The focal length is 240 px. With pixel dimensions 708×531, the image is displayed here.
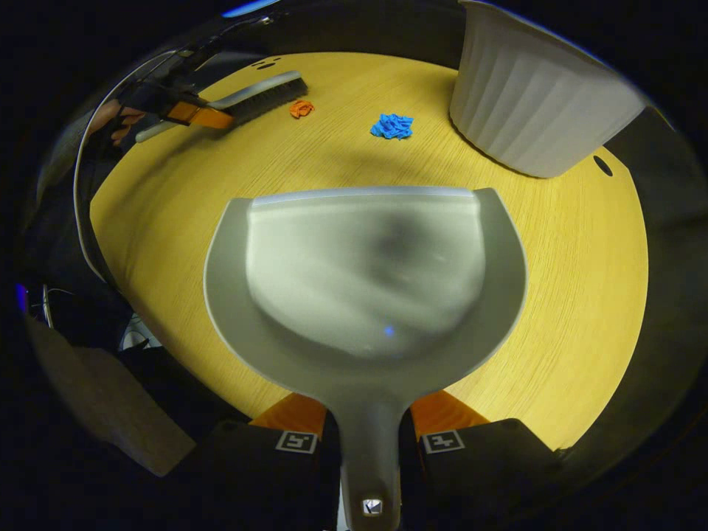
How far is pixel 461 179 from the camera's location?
0.222 metres

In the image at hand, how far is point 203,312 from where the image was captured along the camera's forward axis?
19.8 cm

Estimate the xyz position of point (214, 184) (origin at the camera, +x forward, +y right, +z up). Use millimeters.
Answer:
(245, -178, 117)

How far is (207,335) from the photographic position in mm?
191

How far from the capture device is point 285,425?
0.078 metres

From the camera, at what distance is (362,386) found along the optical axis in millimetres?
114

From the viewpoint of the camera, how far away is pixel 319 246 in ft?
0.578

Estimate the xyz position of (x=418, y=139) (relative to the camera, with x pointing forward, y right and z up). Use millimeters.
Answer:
(242, 76, 175)

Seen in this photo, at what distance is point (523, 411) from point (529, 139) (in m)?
0.322

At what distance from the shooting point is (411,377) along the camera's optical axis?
0.116 m

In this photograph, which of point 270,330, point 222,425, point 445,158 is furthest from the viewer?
point 445,158

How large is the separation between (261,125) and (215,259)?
0.269 meters

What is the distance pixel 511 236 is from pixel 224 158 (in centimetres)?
34.3

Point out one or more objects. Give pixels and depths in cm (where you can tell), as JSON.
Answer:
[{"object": "blue scrap", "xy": [391, 126], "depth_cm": 23.1}, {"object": "desktop", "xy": [559, 295], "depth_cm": 17.7}, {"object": "white ribbed garbage bin", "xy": [529, 110]}, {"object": "grey dustpan", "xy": [367, 273], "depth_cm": 17.0}, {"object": "broom", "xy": [249, 97]}, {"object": "orange scrap", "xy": [301, 109], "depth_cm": 25.5}]

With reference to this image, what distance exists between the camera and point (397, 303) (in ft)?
0.532

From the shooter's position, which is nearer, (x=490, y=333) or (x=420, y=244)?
(x=490, y=333)

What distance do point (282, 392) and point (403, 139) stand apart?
0.330m

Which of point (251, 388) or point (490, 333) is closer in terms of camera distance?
point (490, 333)
